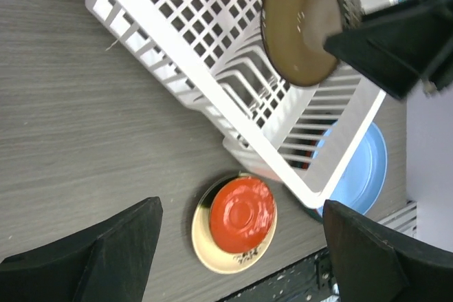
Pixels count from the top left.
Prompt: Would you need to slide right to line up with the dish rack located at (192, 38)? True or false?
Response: false

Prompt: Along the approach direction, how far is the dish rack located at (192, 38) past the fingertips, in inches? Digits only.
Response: 11.4

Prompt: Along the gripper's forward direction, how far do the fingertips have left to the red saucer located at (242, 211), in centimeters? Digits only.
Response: 15.5

